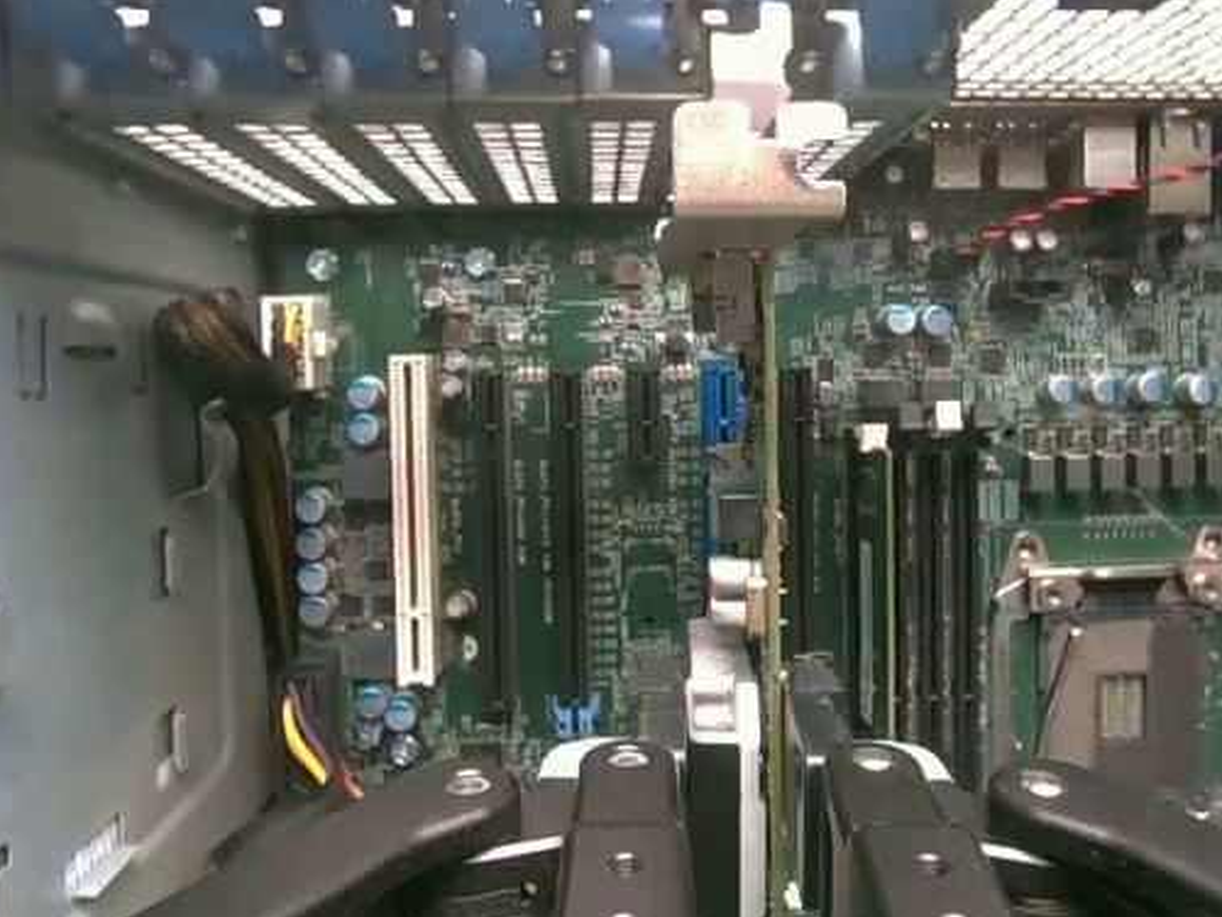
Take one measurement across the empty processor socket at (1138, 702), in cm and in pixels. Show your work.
True size ~ 4.5 cm
Edge pixels: (1050, 701), (1200, 704)
Size in the image = sqrt((1200 - 1050)**2 + (704 - 701)**2) = 150 px
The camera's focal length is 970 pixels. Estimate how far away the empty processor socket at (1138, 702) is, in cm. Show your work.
Depth = focal length * true size / size in the image = 970 * 4.5 / 150 = 29.1 cm
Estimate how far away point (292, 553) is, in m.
0.254
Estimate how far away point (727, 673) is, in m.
0.137
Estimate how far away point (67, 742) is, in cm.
16.3
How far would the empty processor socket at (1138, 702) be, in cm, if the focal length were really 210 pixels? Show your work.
Depth = focal length * true size / size in the image = 210 * 4.5 / 150 = 6.3 cm
